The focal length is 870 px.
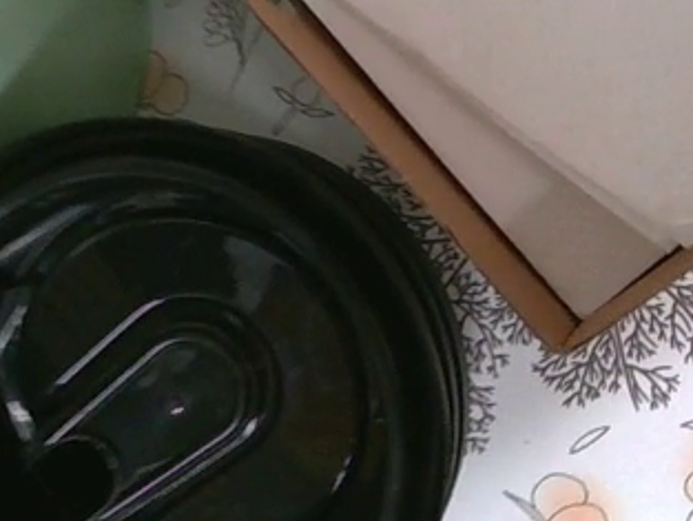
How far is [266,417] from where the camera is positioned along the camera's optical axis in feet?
0.480

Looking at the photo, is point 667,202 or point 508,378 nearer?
point 667,202

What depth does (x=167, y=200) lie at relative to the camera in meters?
0.133

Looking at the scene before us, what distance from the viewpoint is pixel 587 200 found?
0.101m

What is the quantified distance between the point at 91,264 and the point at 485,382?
0.072 metres

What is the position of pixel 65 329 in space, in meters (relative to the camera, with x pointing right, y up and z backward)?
(-0.047, -0.011, -0.144)

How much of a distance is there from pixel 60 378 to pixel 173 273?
2.6 centimetres

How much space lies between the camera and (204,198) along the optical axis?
12.9 centimetres

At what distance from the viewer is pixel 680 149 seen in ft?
0.314

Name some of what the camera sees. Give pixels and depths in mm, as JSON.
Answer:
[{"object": "lid", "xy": [167, 400], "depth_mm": 147}]

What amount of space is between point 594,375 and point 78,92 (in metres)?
0.107

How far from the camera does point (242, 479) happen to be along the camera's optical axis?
148 mm

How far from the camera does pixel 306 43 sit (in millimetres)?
110

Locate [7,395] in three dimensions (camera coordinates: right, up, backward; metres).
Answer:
(-0.057, -0.023, -0.143)

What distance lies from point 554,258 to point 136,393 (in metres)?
0.078

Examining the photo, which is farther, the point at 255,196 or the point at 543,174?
the point at 255,196

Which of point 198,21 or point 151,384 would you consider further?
point 198,21

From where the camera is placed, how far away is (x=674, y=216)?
0.096 metres
